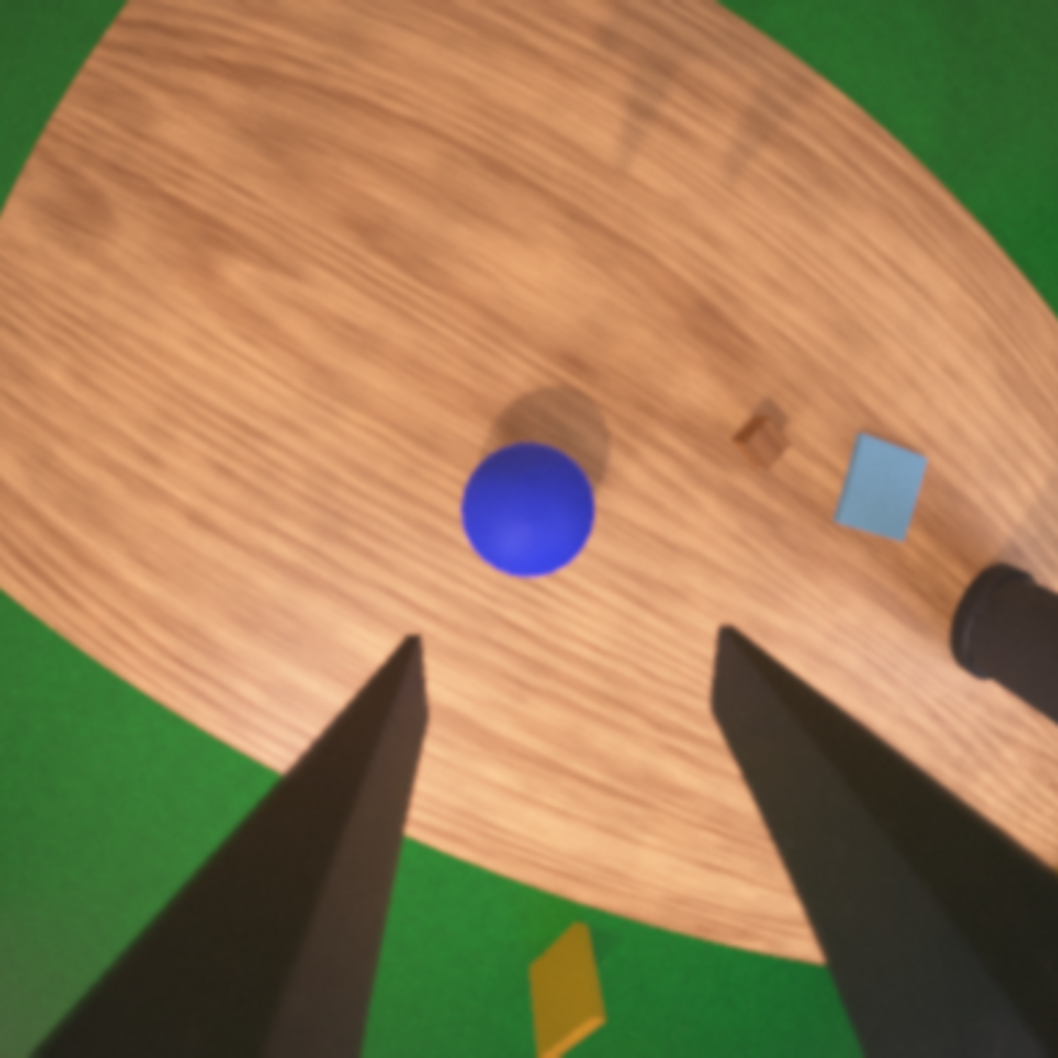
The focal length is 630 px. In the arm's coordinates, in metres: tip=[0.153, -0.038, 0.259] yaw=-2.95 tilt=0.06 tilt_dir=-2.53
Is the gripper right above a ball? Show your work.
Ball: pixel (527, 511)
Spot straight below the gripper: (518, 492)
Offset right in the image ≈ 0.004 m
Offset up in the image ≈ -0.008 m
Image right, in the arm's axes = (cos(yaw), sin(yaw)) = (cos(-2.95), sin(-2.95)) = (-0.982, -0.190)
Image up, in the arm's axes = (-sin(yaw), cos(yaw)) = (0.190, -0.982)
Move = offset right · image right + offset up · image up = 0.004 · (-0.982, -0.190) + (-0.008) · (0.190, -0.982) = (-0.005, 0.007) m
Goal = tip + move = (0.153, -0.038) + (-0.005, 0.007) = (0.148, -0.031) m
Distance to move = √((-0.005)² + 0.007²) = 0.009 m
Lined up (within 0.02 m)? 0.009 < 0.02, so yes
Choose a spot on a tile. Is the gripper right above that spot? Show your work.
Tile: pixel (880, 489)
Spot straight below the gripper: (518, 492)
Offset right in the image ≈ 0.228 m
Offset up in the image ≈ -0.013 m
Image right, in the arm's axes = (cos(yaw), sin(yaw)) = (cos(-2.95), sin(-2.95)) = (-0.982, -0.190)
Image up, in the arm's axes = (-sin(yaw), cos(yaw)) = (0.190, -0.982)
Move = offset right · image right + offset up · image up = 0.228 · (-0.982, -0.190) + (-0.013) · (0.190, -0.982) = (-0.226, -0.031) m
Goal = tip + move = (0.153, -0.038) + (-0.226, -0.031) = (-0.073, -0.069) m
Distance to move = √((-0.226)² + (-0.031)²) = 0.228 m
Lined up (within 0.02 m)? 0.228 ≥ 0.02, so no
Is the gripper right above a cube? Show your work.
Cube: pixel (761, 442)
Spot straight below the gripper: (518, 492)
Offset right in the image ≈ 0.135 m
Offset up in the image ≈ 0.018 m
Image right, in the arm's axes = (cos(yaw), sin(yaw)) = (cos(-2.95), sin(-2.95)) = (-0.982, -0.190)
Image up, in the arm's axes = (-sin(yaw), cos(yaw)) = (0.190, -0.982)
Move = offset right · image right + offset up · image up = 0.135 · (-0.982, -0.190) + 0.018 · (0.190, -0.982) = (-0.129, -0.043) m
Goal = tip + move = (0.153, -0.038) + (-0.129, -0.043) = (0.024, -0.081) m
Distance to move = √((-0.129)² + (-0.043)²) = 0.136 m
Lined up (within 0.02 m)? 0.136 ≥ 0.02, so no
